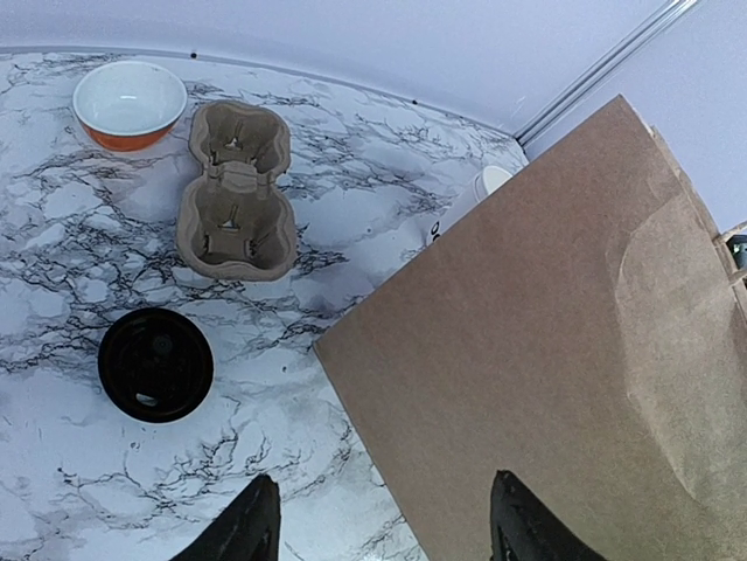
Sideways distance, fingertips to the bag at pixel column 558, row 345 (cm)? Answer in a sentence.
The left-right offset of the bag at pixel column 558, row 345 with respect to the end effector is 8.7 cm right.
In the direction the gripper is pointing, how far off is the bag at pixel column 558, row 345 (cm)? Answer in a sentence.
The remaining forward travel before the fingers are even with the bag at pixel column 558, row 345 is 9.0 cm.
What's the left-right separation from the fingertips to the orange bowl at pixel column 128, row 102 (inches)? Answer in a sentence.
In the left-right direction, the orange bowl at pixel column 128, row 102 is displaced from the claw by 10.5 in left.
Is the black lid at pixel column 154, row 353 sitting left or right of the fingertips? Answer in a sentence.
Relative to my fingers, the black lid at pixel column 154, row 353 is on my left.
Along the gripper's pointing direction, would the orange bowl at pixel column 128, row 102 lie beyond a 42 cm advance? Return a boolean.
False
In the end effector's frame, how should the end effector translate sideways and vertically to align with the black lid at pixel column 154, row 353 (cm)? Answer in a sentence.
It's 17.8 cm left and 7.2 cm down in the gripper's frame.
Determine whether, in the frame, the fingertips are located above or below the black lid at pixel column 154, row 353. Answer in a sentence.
In the frame, the fingertips are below the black lid at pixel column 154, row 353.
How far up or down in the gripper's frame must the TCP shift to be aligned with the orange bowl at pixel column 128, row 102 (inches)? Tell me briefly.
It's 5.1 in up in the gripper's frame.
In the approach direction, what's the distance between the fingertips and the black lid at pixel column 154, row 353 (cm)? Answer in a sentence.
The approach-axis offset between the TCP and the black lid at pixel column 154, row 353 is 16.2 cm.
